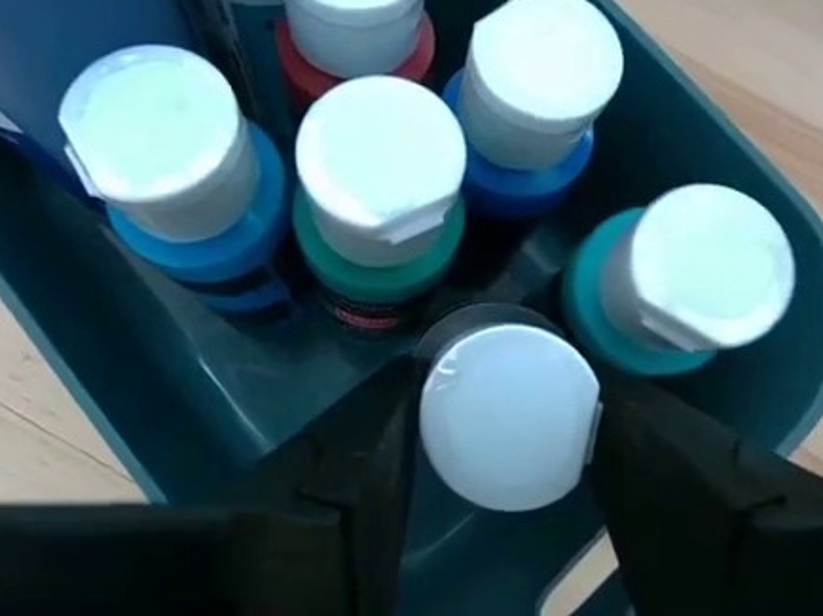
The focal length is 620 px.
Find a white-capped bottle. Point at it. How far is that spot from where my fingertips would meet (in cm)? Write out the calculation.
Where the fingertips would meet: at (503, 382), depth ≈ 10.9 cm
White-capped bottle: at (505, 414), depth ≈ 8.9 cm
Forward = object depth − fingertip depth = 8.9 − 10.9 = -2.0 cm
Right of the fingertips ≈ -0.2 cm
Down from the fingertips ≈ 0.1 cm
Total distance = √(forward² + right² + down²) = √((-2.0)² + (-0.2)² + 0.1²) = 2.0 cm
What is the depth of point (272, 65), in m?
0.156
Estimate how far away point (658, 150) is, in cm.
14.2
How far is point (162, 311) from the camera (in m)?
0.184
